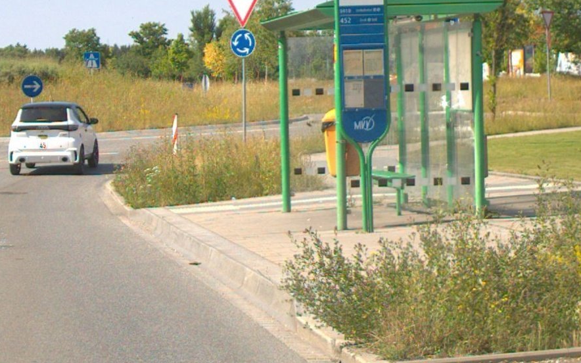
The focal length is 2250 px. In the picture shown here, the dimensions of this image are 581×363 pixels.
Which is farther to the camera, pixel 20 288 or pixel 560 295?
pixel 20 288

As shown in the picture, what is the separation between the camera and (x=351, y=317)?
13.6 meters

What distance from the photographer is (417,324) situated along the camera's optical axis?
1324cm

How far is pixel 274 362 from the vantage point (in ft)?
45.8

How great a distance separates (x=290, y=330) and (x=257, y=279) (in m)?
3.97

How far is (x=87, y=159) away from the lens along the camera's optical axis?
4571 cm

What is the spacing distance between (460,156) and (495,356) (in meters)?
11.4

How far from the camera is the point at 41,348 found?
14733 mm

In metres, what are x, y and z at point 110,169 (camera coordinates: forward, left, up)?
(46.26, 3.70, 0.23)

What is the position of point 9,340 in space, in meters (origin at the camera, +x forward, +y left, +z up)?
(15.22, 1.90, -1.08)

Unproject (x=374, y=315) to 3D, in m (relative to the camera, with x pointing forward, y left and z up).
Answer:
(13.52, -0.50, -0.80)

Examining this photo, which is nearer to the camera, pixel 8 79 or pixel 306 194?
pixel 306 194

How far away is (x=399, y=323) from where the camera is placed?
1327 centimetres

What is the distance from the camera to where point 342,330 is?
13.5 metres

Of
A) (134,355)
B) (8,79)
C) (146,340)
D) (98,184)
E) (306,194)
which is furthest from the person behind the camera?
(8,79)

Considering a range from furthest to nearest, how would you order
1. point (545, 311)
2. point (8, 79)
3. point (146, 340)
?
point (8, 79) → point (146, 340) → point (545, 311)

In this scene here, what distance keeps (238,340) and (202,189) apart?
18.6 metres

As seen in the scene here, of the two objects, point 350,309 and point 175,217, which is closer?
point 350,309

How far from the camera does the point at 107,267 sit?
891 inches

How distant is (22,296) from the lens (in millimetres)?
18998

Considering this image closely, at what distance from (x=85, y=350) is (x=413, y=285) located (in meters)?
2.40

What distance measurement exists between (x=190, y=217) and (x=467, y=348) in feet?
53.0

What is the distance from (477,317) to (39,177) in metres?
32.0
